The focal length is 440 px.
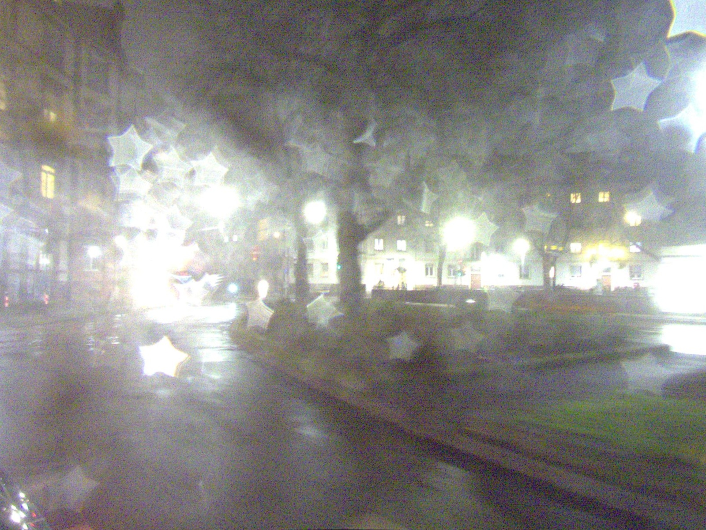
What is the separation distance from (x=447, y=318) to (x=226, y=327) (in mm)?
8231

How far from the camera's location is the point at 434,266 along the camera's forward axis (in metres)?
54.4

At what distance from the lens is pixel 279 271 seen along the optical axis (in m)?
68.8

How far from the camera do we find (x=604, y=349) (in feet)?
25.8

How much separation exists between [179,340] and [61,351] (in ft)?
8.72

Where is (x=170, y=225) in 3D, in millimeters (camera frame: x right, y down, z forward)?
(-29495, -6137, 70752)

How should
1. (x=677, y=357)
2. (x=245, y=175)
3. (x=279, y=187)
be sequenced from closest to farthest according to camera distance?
1. (x=677, y=357)
2. (x=245, y=175)
3. (x=279, y=187)

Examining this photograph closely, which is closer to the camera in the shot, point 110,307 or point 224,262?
point 110,307

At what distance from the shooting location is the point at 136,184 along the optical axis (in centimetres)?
3051

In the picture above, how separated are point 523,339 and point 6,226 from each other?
2395cm

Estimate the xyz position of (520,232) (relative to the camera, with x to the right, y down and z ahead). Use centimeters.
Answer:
(2093, -403, 5543)

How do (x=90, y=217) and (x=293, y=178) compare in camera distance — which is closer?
(x=293, y=178)

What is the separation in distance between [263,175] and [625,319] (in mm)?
13040

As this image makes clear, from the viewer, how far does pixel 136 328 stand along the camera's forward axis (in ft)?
43.6

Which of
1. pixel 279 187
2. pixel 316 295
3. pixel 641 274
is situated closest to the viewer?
pixel 279 187

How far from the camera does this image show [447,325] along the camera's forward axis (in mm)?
8530

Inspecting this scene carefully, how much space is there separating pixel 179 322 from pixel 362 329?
885 centimetres

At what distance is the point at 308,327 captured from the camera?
9.99 metres

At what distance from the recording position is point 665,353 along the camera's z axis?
806 centimetres

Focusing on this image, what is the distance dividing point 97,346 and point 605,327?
10670mm

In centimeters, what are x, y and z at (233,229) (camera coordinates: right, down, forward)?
(-2114, -598, 7734)

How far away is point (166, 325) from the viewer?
47.5 feet

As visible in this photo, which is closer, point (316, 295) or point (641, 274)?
point (316, 295)
